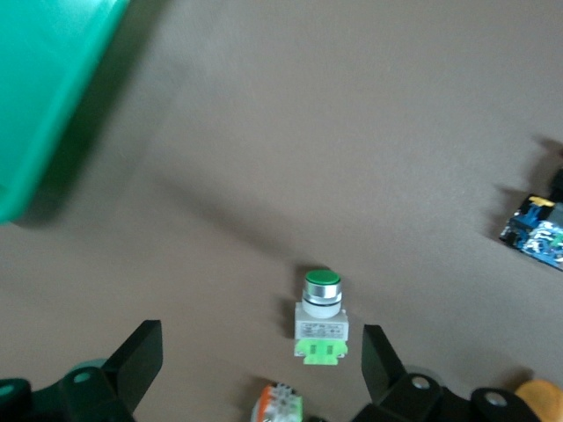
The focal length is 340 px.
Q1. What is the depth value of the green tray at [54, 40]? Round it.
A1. It's roughly 23 cm from the lens.

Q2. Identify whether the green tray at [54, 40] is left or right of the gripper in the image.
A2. Easy: left.

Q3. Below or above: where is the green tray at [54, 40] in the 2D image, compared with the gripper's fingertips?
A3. The green tray at [54, 40] appears above the gripper's fingertips in the 2D image.

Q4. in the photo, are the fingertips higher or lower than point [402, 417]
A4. In the photo, the fingertips appear higher than point [402, 417].

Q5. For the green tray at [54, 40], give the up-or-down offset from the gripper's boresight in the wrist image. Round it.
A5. 17 cm up relative to the gripper axis.

